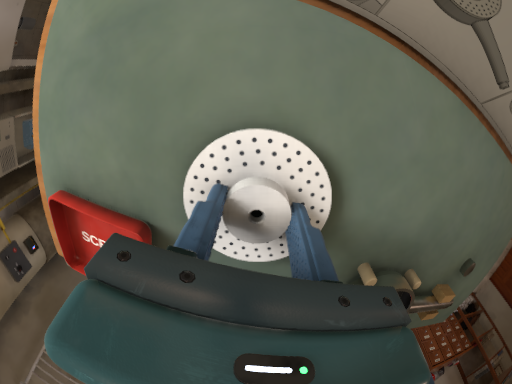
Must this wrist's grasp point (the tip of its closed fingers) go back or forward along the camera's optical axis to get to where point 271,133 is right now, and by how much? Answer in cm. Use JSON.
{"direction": "back", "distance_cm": 2.2}

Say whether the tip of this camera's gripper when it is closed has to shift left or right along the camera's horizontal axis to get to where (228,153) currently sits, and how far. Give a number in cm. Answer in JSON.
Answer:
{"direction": "left", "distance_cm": 1.9}

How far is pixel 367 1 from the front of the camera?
0.092 meters

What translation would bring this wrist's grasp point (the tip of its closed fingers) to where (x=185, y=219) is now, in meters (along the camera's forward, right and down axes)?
(0.021, -0.061, 0.014)

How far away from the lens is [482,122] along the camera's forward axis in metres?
0.133

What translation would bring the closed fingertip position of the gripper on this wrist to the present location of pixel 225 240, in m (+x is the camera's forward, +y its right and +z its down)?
(0.015, -0.026, 0.029)

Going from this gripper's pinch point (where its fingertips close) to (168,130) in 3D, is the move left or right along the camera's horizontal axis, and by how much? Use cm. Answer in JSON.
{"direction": "left", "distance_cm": 6.5}

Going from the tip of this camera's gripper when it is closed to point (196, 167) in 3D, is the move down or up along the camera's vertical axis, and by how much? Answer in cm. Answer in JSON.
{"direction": "up", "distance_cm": 2.6}

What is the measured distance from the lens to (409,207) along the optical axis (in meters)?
0.165

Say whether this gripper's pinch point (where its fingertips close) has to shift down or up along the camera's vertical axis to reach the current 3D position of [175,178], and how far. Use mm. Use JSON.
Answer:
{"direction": "up", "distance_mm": 20}

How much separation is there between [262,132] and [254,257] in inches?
4.06

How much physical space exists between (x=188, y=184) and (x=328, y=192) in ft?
0.330

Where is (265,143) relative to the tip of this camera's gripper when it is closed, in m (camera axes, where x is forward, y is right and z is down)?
(-0.019, 0.005, -0.041)

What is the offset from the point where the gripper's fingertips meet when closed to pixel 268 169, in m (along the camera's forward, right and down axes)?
(-0.012, 0.007, -0.025)

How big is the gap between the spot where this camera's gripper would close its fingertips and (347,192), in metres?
0.073

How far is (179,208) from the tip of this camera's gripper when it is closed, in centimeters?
6.7

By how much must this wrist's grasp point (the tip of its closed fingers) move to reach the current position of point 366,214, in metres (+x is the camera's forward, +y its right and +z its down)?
(0.016, 0.096, 0.010)

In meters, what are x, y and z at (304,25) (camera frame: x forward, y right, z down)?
(0.108, 0.032, -0.110)

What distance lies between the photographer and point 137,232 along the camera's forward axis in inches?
6.21

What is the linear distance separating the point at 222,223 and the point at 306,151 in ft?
0.268
